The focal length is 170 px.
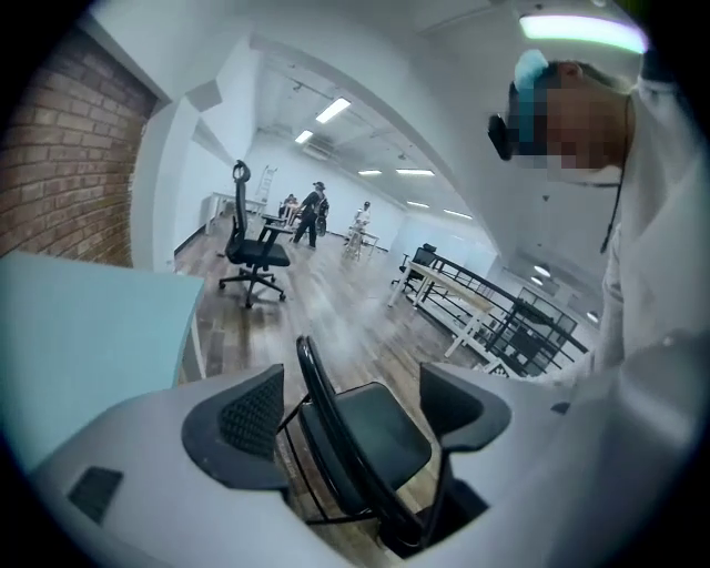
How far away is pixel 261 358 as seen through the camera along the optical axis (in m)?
0.995

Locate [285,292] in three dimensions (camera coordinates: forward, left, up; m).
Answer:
(1.877, 0.808, -0.100)

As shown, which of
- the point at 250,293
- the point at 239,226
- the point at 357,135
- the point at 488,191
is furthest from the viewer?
the point at 357,135

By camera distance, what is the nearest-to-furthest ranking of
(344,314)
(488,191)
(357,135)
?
(344,314)
(488,191)
(357,135)

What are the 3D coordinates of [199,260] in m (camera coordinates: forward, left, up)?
(1.656, 1.962, 0.300)

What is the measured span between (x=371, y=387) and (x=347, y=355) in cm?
77.0

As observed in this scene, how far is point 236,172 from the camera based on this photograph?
1.100m

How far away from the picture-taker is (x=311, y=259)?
3.377 meters

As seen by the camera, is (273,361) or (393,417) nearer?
(393,417)

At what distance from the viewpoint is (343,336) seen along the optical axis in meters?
1.574

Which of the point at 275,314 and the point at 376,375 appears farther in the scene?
the point at 275,314

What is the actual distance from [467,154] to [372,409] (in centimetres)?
318.9

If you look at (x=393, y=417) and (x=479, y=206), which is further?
(x=479, y=206)

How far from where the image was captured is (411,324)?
2.379 meters

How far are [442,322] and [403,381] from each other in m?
1.903

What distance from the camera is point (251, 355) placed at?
38.66 inches

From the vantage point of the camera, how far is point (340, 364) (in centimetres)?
124.2

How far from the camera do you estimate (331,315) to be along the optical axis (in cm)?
182.6

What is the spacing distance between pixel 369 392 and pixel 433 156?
262.2 centimetres

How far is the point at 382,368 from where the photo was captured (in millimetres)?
1358

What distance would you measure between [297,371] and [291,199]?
20.037ft

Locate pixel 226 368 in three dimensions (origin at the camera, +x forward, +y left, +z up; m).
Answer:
(0.811, 0.779, -0.520)

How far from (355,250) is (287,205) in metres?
2.963
